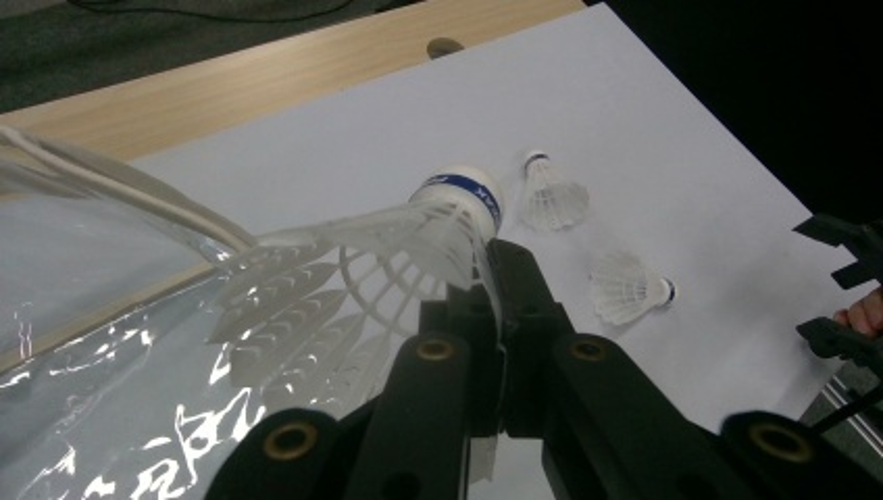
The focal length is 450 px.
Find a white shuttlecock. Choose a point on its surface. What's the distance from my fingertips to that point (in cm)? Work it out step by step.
Where the fingertips would meet: pixel (480, 280), depth ≈ 11.4 cm
White shuttlecock: pixel (629, 288), depth ≈ 42.5 cm
Forward = object depth - fingertip depth = 42.5 - 11.4 = 31.1 cm
Right of the fingertips ≈ 16.7 cm
Down from the fingertips ≈ 2.9 cm
Straight-line distance = √(forward² + right² + down²) = √(31.1² + 16.7² + 2.9²) = 35.4 cm
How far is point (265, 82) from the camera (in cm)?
45.5
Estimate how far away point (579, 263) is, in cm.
42.9
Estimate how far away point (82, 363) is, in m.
0.304
